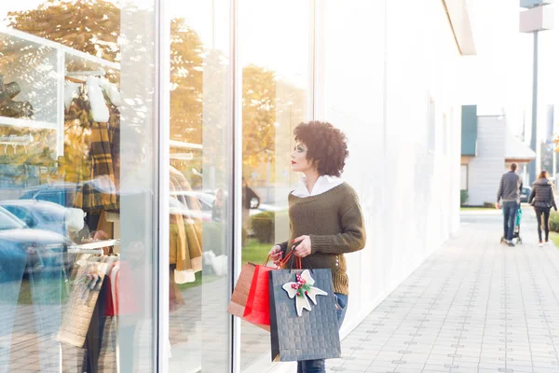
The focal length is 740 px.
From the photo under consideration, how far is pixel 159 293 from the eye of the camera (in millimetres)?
3373

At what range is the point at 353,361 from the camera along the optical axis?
240 inches

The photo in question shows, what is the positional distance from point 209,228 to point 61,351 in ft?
4.33

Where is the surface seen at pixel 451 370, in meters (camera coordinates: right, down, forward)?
(1.34, 1.44, 5.77)

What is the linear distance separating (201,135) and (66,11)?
3.89ft

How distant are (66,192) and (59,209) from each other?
71 mm

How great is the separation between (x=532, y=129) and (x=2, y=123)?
4650 centimetres

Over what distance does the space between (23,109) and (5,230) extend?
44 centimetres

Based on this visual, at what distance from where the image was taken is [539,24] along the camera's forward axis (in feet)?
153

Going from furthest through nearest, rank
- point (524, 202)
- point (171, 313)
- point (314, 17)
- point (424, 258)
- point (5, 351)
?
point (524, 202) → point (424, 258) → point (314, 17) → point (171, 313) → point (5, 351)

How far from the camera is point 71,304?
2.90 m

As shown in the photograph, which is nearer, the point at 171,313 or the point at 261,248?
the point at 171,313

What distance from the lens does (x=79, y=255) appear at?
2955 mm

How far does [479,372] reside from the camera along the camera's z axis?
18.7 ft

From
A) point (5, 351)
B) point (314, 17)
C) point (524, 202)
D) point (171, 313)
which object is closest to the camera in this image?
point (5, 351)

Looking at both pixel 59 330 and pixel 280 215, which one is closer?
pixel 59 330

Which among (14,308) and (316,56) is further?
(316,56)

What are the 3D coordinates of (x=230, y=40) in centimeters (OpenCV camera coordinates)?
(-29, -86, 434)

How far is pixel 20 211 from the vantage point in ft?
8.43

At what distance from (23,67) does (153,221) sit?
96 centimetres

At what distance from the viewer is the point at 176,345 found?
3.62m

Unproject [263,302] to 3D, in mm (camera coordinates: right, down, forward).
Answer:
(-73, 518, 3301)

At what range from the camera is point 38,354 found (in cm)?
273
